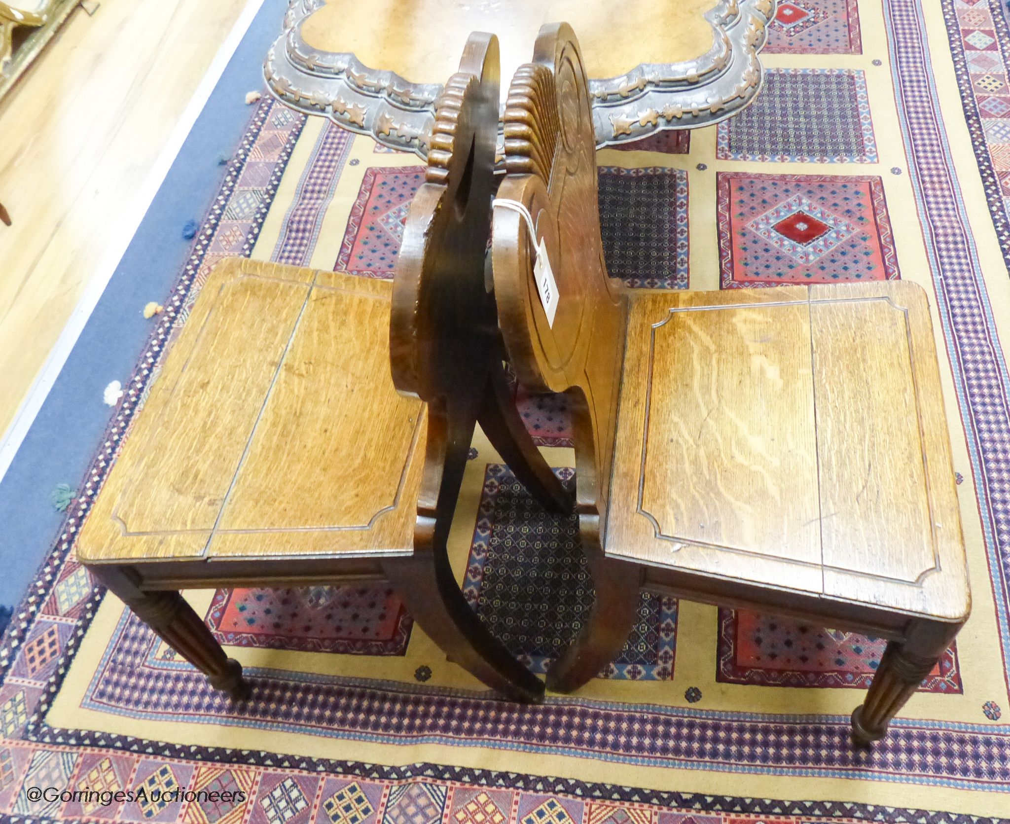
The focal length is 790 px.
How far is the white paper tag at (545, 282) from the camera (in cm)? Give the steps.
Edges: (542, 237), (550, 327)
Real size ≈ 9.8 cm
Size in pixels = √((550 - 542)² + (327 - 237)²) = 90 px
Distance = focal length × real size / size in pixels = 790 × 9.8 / 90 = 86.0 cm
